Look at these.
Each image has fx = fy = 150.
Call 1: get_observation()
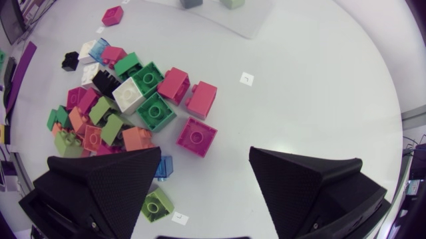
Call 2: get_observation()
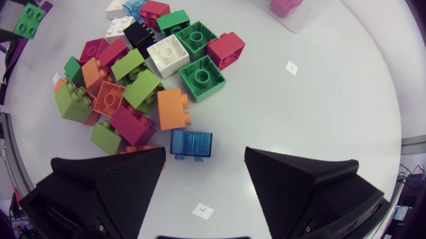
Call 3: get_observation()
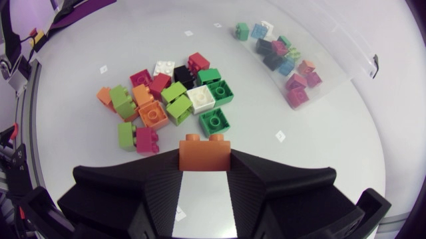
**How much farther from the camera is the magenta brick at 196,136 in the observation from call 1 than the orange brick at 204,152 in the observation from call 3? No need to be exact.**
7 centimetres

